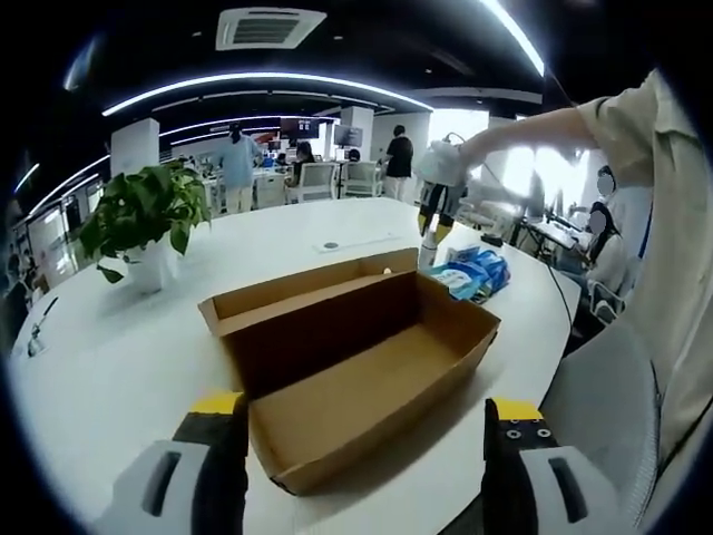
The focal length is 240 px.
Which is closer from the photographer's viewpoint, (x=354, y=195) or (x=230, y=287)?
(x=230, y=287)

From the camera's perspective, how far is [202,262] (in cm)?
51.7

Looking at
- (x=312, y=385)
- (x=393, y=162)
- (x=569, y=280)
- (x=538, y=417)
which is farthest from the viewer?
(x=393, y=162)

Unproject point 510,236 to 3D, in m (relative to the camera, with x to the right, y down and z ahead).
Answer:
(0.746, -0.282, 1.038)

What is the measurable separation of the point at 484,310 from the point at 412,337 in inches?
4.81

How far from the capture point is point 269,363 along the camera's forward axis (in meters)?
0.25

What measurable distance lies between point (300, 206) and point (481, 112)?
468.2cm

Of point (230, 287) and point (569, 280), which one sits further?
point (569, 280)

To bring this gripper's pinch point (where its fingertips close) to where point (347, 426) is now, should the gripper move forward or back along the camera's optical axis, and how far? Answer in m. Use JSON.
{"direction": "forward", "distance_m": 0.100}

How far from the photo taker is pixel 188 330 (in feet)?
1.03

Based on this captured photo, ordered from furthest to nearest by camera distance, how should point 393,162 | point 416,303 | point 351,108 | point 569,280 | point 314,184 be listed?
1. point 351,108
2. point 393,162
3. point 314,184
4. point 569,280
5. point 416,303

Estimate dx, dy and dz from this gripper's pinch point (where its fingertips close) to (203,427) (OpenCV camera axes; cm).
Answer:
(-6.2, 0.3, -6.0)

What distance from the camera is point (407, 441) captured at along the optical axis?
21.5 centimetres

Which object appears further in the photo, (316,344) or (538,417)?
(316,344)

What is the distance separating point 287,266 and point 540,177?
4.131 feet

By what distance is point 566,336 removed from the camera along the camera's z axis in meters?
0.37

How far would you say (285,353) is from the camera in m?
0.26

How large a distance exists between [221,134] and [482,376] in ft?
23.57

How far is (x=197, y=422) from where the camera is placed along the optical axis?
0.07 meters

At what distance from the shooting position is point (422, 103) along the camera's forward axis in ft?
12.36

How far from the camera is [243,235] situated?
680mm

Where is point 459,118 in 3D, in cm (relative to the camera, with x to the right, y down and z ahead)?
(193.6, -363.0, 368.1)

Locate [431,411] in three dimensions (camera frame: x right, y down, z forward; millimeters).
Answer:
(77, 145, 249)

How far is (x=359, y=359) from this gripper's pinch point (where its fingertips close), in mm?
191

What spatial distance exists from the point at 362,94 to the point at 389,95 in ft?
2.20

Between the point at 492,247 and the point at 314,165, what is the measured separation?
226.6 cm

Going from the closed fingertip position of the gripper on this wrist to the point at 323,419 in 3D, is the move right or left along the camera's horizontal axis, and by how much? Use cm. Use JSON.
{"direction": "left", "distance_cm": 4.6}
